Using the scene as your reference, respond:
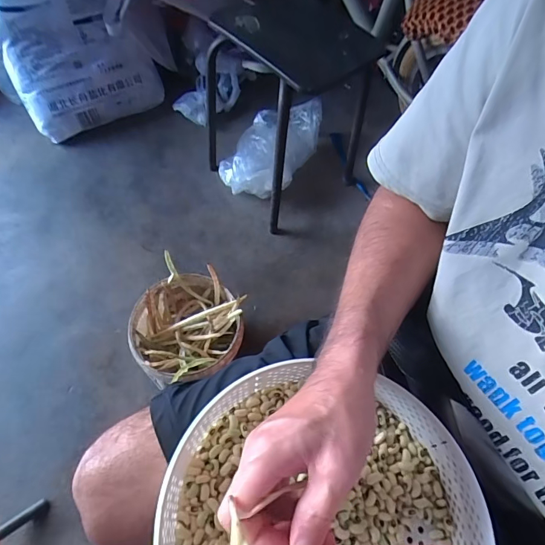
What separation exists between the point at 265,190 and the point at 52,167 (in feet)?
2.025

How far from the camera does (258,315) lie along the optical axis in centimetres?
94.2

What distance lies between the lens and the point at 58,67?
1.136 meters

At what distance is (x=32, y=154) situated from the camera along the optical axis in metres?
1.170

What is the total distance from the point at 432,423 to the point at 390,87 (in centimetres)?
109.2

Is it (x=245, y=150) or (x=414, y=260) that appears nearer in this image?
(x=414, y=260)

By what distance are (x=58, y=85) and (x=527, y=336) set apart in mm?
1320

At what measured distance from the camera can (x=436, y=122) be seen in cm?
31.0

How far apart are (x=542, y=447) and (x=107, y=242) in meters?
0.976

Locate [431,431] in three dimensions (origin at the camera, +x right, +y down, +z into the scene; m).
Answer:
(0.136, 0.136, 0.340)

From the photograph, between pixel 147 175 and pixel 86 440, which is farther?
pixel 147 175

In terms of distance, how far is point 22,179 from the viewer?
3.646 ft

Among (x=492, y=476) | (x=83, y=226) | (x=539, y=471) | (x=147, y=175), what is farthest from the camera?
(x=147, y=175)

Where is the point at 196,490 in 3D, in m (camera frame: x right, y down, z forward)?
(-0.063, 0.181, 0.328)

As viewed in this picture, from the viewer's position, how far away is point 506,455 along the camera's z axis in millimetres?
313

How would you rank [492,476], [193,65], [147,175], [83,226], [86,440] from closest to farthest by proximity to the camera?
[492,476] → [86,440] → [83,226] → [147,175] → [193,65]

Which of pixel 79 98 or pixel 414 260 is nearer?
pixel 414 260

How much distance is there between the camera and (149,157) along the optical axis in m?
1.231

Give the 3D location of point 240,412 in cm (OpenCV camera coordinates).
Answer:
(-3.0, 12.9, 36.5)

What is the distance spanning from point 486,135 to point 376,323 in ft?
0.496

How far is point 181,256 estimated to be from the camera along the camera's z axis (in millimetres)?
998

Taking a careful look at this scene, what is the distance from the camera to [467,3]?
27.79 inches

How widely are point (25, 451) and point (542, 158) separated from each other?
91.8 cm
